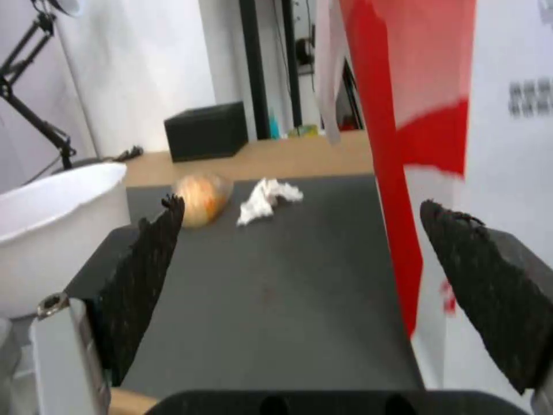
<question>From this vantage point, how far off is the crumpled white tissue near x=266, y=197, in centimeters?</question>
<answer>about 47.6 centimeters</answer>
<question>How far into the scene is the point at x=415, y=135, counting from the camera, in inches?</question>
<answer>about 6.6 inches</answer>
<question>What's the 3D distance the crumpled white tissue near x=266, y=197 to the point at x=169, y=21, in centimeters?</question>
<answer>about 60.1 centimeters</answer>
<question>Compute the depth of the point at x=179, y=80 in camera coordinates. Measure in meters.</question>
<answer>about 0.871 meters</answer>
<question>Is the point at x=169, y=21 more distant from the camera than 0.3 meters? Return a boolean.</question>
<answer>true</answer>
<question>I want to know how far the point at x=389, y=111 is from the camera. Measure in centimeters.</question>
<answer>about 17.9 centimeters</answer>
